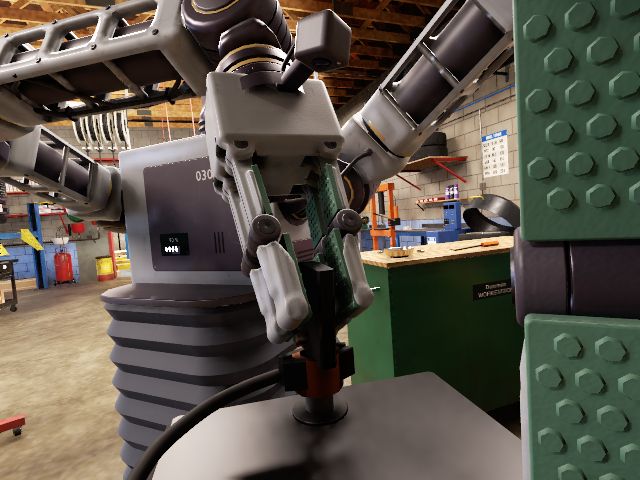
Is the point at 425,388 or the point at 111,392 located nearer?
the point at 425,388

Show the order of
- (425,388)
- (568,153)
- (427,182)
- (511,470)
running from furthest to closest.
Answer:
(427,182), (425,388), (511,470), (568,153)

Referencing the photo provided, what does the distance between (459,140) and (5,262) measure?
7383mm

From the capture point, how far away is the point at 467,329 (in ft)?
5.75

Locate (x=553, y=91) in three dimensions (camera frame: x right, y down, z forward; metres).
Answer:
(0.029, -0.018, 0.044)

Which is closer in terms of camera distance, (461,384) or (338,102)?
(461,384)

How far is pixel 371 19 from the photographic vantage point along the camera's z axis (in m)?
5.09

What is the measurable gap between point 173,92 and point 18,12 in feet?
20.33

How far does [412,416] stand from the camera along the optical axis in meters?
0.19

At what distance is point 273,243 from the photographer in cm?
18.0

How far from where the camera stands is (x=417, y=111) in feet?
1.45

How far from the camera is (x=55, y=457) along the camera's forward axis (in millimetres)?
1907

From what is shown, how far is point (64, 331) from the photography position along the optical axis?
4.45m

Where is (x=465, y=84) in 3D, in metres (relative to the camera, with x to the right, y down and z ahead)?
(0.161, -0.172, 0.393)

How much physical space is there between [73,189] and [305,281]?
1.957 feet

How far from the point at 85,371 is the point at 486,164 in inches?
202.56

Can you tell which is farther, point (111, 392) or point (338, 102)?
point (338, 102)

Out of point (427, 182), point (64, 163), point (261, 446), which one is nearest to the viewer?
point (261, 446)

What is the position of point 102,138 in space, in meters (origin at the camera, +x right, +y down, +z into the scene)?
(-3.770, -1.759, 6.174)

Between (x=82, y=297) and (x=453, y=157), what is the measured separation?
7066 millimetres

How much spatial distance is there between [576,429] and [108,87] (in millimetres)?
399

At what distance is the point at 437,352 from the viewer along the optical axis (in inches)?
66.74

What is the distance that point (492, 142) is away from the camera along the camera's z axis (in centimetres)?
474.4
